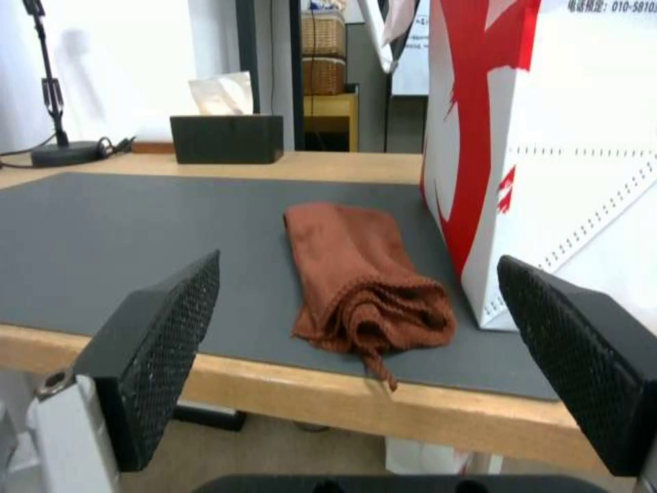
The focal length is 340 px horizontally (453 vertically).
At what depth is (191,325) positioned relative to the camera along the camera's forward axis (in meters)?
0.10

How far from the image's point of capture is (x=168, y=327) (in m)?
0.09

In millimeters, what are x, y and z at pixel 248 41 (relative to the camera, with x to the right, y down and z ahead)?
(-235, -447, 954)

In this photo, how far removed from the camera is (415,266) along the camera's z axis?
310 millimetres

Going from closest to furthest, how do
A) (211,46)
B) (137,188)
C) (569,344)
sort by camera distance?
1. (569,344)
2. (137,188)
3. (211,46)

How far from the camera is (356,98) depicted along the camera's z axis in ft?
7.03

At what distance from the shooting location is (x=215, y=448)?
1.09m

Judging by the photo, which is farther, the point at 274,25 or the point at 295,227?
the point at 274,25

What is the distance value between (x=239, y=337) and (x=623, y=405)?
20.2 centimetres

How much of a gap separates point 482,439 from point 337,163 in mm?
611

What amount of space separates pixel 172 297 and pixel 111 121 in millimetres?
1088

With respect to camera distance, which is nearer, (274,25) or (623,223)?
(623,223)

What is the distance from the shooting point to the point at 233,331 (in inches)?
9.29

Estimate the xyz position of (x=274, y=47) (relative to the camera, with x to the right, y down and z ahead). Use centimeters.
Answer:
(-18.6, -51.0, 112.2)

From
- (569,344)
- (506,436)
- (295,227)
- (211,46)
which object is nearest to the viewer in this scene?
(569,344)

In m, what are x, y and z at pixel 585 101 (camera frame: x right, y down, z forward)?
(0.141, -0.062, 0.185)

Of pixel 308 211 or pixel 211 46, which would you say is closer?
pixel 308 211

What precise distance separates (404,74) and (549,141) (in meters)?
2.02

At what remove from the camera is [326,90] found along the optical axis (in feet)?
6.59

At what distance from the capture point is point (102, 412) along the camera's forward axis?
0.07m

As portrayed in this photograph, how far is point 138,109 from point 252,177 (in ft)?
1.68

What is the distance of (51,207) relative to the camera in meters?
0.50

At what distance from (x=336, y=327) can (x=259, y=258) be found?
0.15 metres
